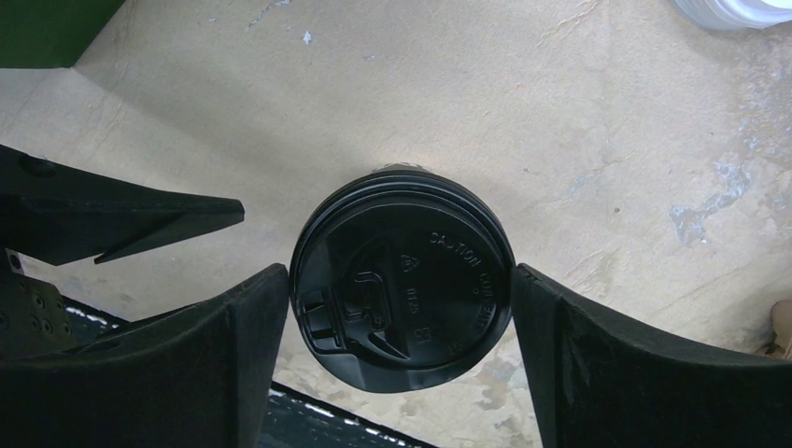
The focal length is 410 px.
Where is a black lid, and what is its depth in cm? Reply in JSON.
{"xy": [403, 261], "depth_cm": 14.3}
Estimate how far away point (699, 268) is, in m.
0.280
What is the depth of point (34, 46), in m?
0.195
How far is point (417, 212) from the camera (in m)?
0.137
